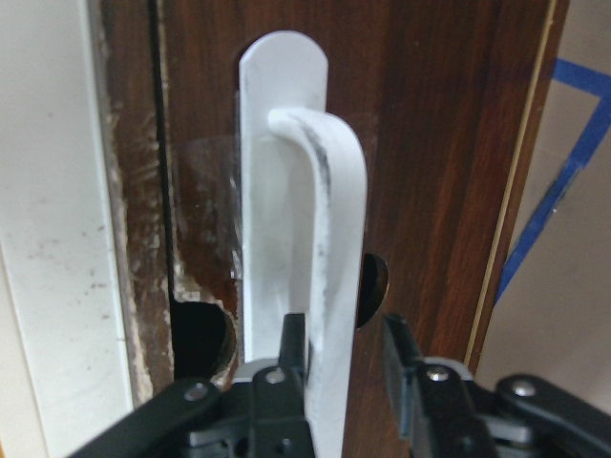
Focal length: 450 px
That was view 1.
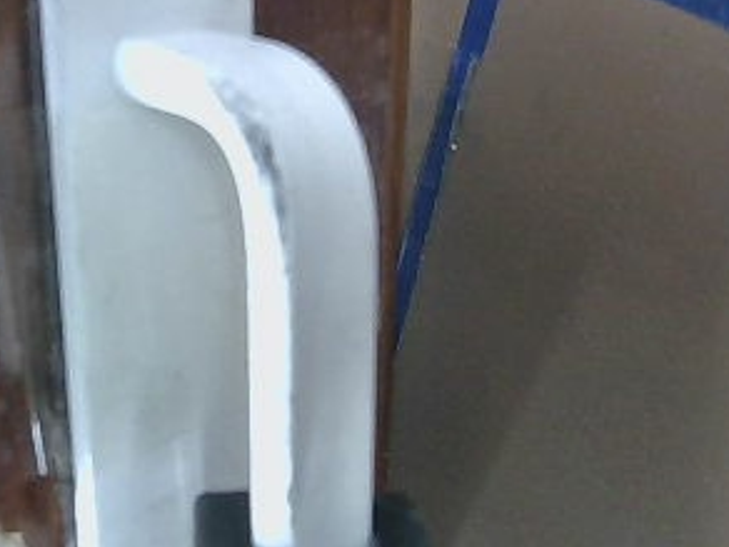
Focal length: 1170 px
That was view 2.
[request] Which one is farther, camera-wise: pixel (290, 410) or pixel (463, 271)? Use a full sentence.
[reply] Of the pair pixel (290, 410) and pixel (463, 271), the one farther out is pixel (463, 271).
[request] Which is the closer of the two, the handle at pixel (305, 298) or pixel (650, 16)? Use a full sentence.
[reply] Of the handle at pixel (305, 298) and pixel (650, 16), the shallower in depth is the handle at pixel (305, 298).
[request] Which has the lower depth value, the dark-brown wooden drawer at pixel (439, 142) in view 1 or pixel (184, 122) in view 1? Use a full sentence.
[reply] Looking at the dark-brown wooden drawer at pixel (439, 142) in view 1 and pixel (184, 122) in view 1, what sits nearer the lens is pixel (184, 122) in view 1.
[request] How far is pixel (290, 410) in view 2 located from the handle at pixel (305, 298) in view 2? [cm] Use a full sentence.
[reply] Taking depth into account, pixel (290, 410) in view 2 and the handle at pixel (305, 298) in view 2 are 1.3 cm apart.
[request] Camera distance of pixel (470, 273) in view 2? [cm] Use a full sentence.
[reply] The image puts pixel (470, 273) in view 2 at a depth of 33.0 cm.
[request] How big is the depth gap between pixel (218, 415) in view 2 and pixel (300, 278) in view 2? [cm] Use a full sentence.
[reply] Subtracting the depth of pixel (300, 278) in view 2 from that of pixel (218, 415) in view 2 gives 2.6 cm.
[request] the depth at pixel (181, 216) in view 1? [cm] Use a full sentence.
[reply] Pixel (181, 216) in view 1 sits 13.0 cm from the camera.
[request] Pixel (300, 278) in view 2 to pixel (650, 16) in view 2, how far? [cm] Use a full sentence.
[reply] Going straight from pixel (300, 278) in view 2 to pixel (650, 16) in view 2 covers 17.6 cm.
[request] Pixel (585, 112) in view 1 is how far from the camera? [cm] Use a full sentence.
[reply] Seen from the camera, pixel (585, 112) in view 1 lies at a depth of 20.8 cm.
